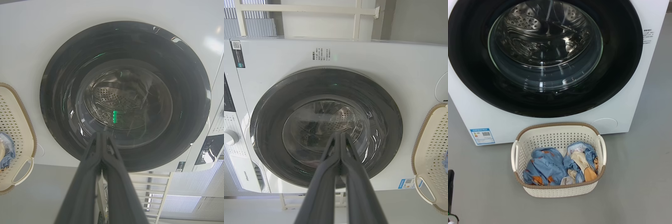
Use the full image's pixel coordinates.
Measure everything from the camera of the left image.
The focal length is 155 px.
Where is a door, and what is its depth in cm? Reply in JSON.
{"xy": [62, 71], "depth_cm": 39.1}
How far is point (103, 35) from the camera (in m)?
0.336
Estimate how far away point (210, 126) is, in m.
0.479
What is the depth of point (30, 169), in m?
0.486
